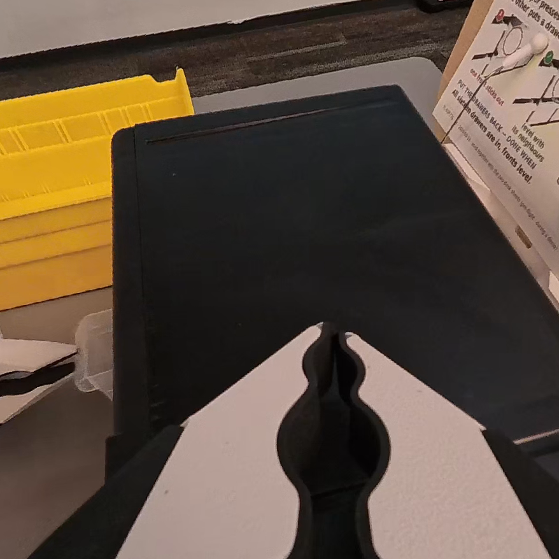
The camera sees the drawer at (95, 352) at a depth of 0.380 m.
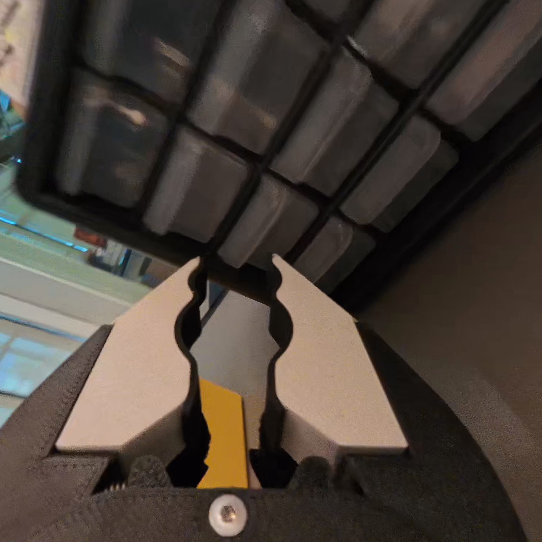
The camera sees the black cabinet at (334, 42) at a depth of 0.143 m.
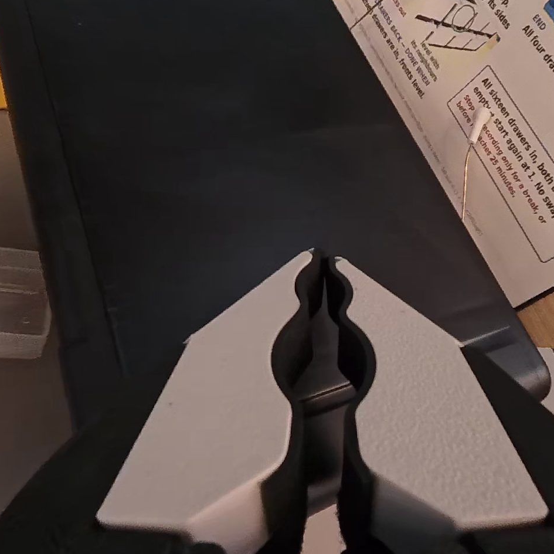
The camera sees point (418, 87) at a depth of 0.322 m.
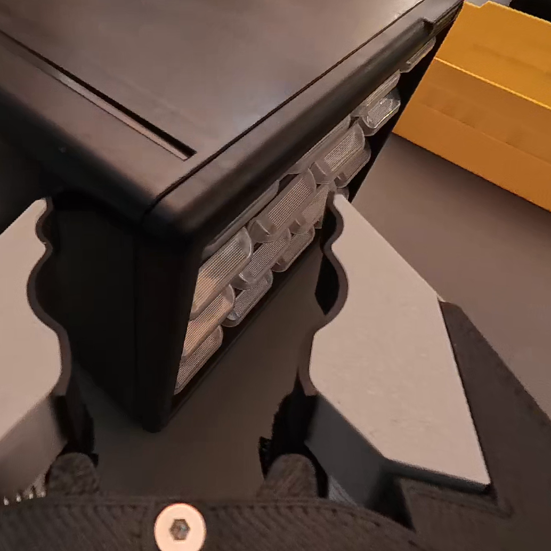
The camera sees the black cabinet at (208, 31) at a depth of 0.175 m.
